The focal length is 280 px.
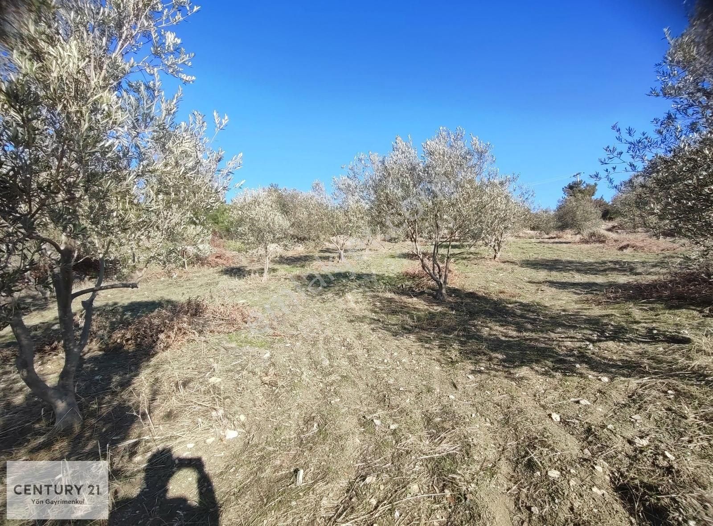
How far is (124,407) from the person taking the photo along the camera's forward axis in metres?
5.55

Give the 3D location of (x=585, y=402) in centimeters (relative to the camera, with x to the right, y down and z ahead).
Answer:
(391, 238, 476)

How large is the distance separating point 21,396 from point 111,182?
601 centimetres

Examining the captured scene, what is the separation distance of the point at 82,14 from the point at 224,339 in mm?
7662

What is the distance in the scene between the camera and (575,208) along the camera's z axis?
3584 cm

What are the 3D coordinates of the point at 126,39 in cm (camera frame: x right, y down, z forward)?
(-422, -408, 511)

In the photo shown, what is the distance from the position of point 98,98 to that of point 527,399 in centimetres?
813

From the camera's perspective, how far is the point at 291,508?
135 inches

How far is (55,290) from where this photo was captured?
16.2 ft

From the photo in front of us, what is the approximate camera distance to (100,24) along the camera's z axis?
15.3 ft

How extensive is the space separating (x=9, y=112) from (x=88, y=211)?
1.37 m

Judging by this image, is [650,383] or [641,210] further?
[641,210]

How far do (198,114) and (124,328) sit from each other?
723 centimetres

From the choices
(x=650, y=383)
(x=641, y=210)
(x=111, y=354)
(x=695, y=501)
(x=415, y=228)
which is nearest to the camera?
(x=695, y=501)

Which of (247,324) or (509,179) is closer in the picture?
(247,324)

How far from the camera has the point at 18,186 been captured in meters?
3.18

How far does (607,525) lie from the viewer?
2838 millimetres

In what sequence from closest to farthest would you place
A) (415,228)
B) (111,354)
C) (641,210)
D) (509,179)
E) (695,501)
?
(695,501) < (641,210) < (111,354) < (415,228) < (509,179)

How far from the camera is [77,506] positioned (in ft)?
11.8

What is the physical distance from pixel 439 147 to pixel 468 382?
949 cm

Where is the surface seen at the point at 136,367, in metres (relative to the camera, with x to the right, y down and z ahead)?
(-5.65, 2.67, 7.15)

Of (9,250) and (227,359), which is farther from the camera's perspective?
(227,359)

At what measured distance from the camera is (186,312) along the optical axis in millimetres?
10203
